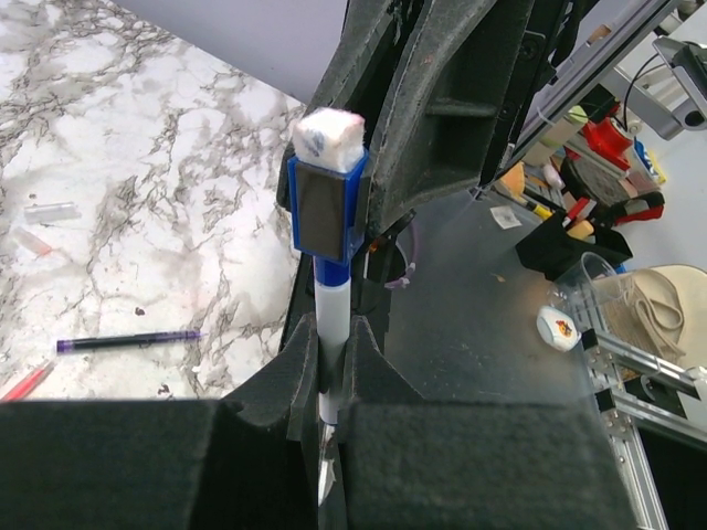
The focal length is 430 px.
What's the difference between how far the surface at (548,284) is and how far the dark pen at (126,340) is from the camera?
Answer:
by 40.8 cm
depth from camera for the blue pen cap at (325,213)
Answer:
Its depth is about 8.8 cm.
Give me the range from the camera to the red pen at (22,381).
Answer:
That's 32.9 cm.
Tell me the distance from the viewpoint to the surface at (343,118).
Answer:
The depth is 8.2 cm.
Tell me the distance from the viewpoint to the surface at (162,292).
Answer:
42.8 cm.
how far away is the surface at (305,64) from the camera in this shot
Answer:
It's roughly 70.2 cm from the lens.
